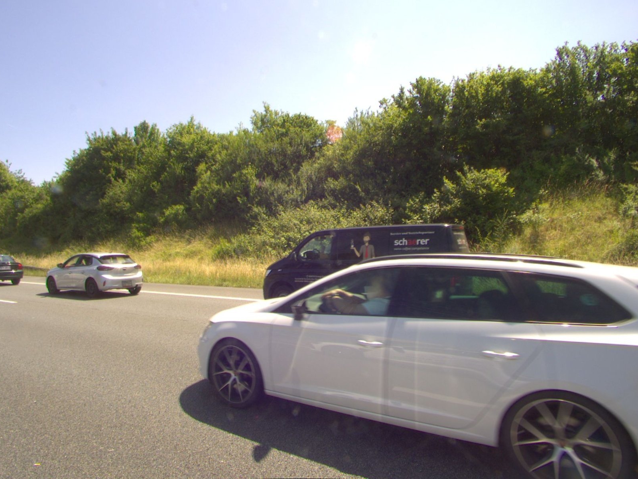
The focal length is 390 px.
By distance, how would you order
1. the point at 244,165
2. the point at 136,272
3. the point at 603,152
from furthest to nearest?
the point at 244,165 → the point at 603,152 → the point at 136,272

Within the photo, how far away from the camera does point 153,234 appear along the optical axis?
3004 cm

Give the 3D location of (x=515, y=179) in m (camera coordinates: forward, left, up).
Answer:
(20.78, -10.09, 2.98)

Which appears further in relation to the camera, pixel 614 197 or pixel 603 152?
pixel 603 152

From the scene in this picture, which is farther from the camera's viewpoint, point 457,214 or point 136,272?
point 457,214

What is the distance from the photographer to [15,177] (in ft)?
180

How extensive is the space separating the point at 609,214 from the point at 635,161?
13.8 feet

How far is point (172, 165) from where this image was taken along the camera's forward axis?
33896 mm

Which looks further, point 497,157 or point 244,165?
point 244,165

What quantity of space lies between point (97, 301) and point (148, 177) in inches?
1081

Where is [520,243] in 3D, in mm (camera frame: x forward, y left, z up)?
(16718, -8326, -175)

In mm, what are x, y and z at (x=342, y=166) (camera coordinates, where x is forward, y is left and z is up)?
(24764, -1461, 4395)

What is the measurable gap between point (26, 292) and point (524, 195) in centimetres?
2203

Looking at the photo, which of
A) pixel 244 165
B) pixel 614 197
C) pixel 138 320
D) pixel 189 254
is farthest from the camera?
pixel 244 165

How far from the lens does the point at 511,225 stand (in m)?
17.9

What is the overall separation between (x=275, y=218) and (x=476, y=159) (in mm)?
12099

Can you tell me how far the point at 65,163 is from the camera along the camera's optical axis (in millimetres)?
37089

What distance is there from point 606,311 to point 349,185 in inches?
833

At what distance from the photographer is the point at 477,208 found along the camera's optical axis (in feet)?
59.4

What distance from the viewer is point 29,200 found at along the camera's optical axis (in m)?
42.1

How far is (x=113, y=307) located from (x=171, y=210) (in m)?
21.0

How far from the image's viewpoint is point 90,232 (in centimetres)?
3214

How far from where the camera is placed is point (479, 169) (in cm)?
2131
